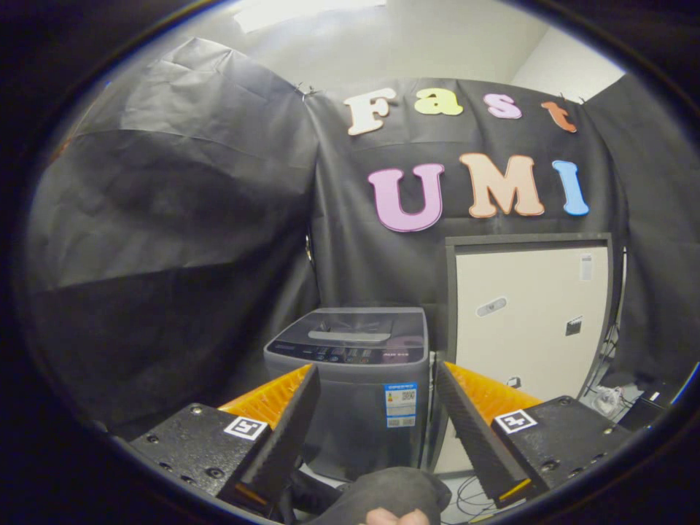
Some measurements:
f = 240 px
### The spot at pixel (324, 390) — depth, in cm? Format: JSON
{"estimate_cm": 40.3}

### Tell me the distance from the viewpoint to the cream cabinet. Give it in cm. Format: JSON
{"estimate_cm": 30.9}

